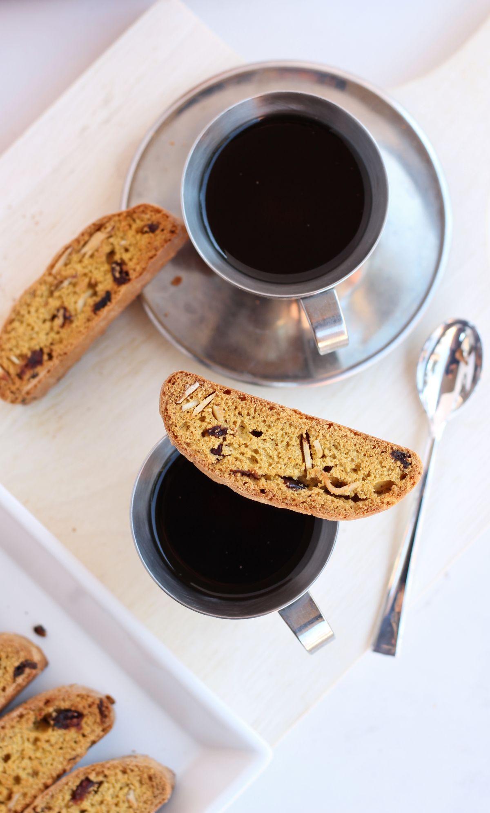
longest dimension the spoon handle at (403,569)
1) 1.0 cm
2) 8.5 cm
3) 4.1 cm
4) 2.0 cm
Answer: 2
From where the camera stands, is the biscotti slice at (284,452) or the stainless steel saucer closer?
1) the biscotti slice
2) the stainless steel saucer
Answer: 1
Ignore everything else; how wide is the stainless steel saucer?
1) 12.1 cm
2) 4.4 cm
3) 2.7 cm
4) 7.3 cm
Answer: 1
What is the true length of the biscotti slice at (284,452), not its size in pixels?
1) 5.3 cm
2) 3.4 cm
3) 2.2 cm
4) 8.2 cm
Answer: 4
